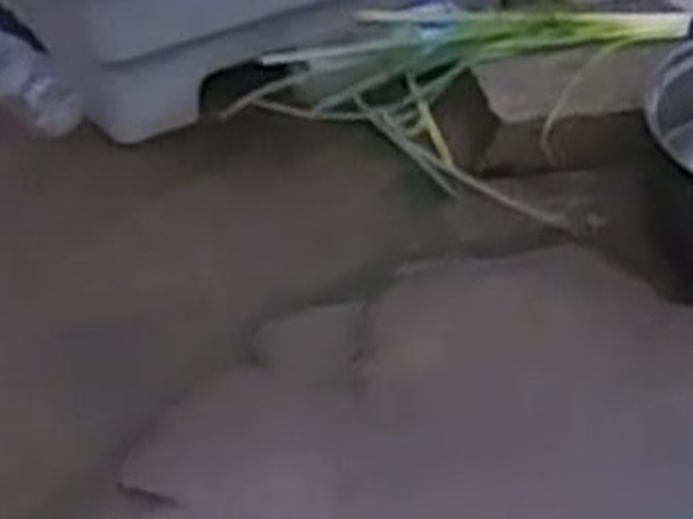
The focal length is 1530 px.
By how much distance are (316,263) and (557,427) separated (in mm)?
271

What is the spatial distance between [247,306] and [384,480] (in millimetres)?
243

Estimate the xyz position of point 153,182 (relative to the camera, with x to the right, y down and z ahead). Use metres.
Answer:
(-0.171, -0.068, 1.361)

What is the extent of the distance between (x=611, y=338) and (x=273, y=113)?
0.391 metres

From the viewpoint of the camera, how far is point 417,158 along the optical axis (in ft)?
4.653

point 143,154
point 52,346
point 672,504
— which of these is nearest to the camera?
point 672,504

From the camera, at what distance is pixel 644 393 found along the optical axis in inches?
45.58

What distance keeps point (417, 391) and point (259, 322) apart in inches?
5.67

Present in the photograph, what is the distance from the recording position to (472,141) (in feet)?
4.584

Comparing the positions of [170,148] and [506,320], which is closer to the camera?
[506,320]

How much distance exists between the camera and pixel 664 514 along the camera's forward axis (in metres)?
1.042

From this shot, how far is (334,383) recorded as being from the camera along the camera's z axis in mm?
1168

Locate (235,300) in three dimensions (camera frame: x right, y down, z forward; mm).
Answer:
(-90, 34, 1257)

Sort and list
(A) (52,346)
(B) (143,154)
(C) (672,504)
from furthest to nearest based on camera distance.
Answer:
1. (B) (143,154)
2. (A) (52,346)
3. (C) (672,504)

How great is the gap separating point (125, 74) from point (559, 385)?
485 mm

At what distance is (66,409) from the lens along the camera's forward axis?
1180mm

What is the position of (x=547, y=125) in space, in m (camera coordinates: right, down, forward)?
(0.180, -0.120, 1.371)

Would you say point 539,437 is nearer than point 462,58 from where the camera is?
Yes

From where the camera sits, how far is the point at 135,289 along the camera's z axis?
1.255 metres

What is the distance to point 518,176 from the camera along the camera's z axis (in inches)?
55.30

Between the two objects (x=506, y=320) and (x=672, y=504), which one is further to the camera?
(x=506, y=320)

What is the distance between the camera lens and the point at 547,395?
1151 mm

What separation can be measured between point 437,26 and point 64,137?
36.2cm
